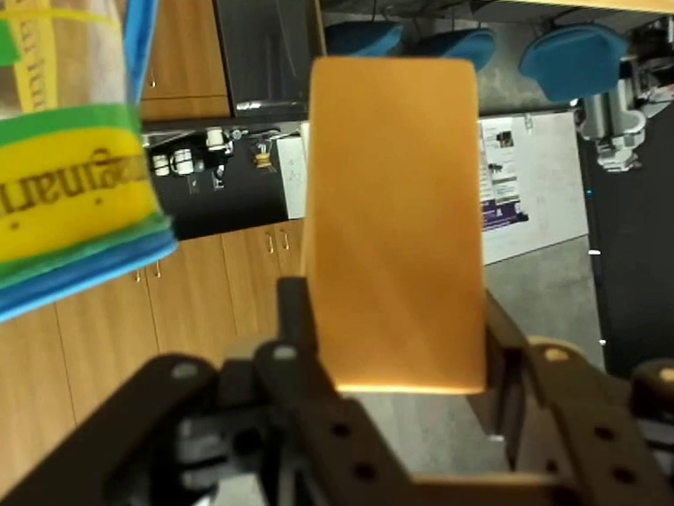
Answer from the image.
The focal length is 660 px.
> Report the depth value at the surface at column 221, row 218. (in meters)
The camera is 3.24 m from the surface at column 221, row 218.
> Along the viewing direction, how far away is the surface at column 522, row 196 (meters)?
Around 5.33 m.
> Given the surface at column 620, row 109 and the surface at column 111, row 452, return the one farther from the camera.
That would be the surface at column 620, row 109.
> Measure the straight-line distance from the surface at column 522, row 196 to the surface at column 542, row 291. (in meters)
Roughly 0.78 m in a straight line.
